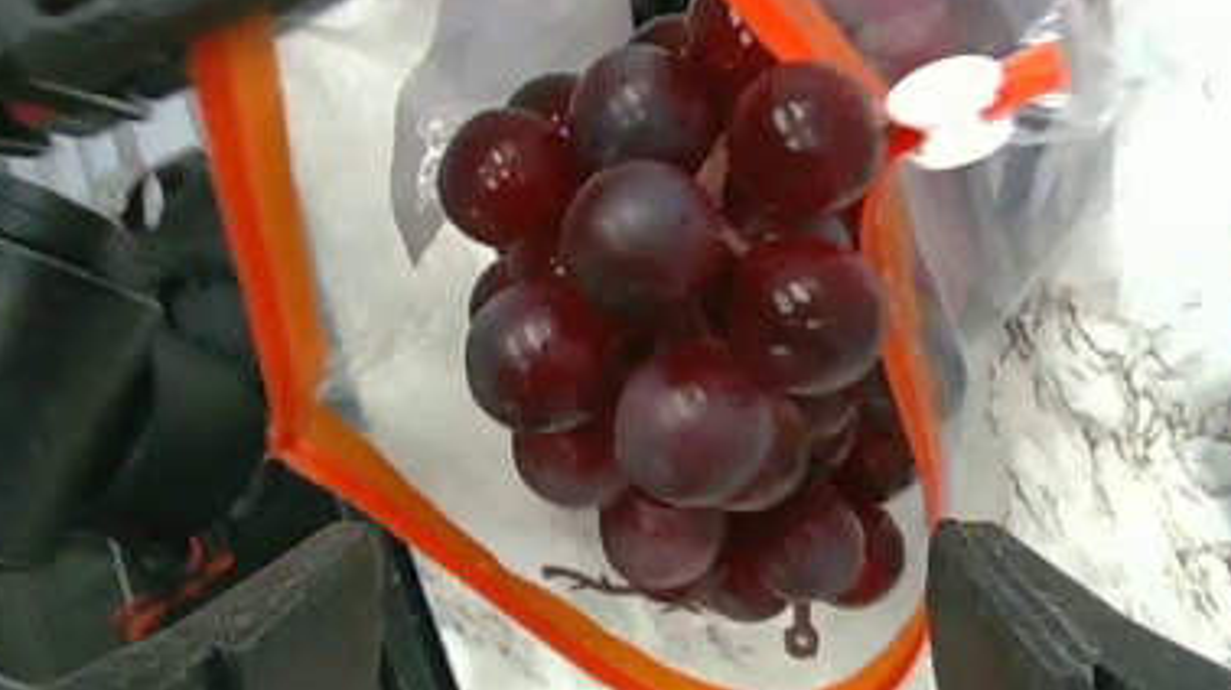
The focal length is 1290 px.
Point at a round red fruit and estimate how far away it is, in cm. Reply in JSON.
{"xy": [695, 414], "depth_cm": 16.3}
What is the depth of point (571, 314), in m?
0.17
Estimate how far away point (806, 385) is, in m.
0.17
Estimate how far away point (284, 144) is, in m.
0.17
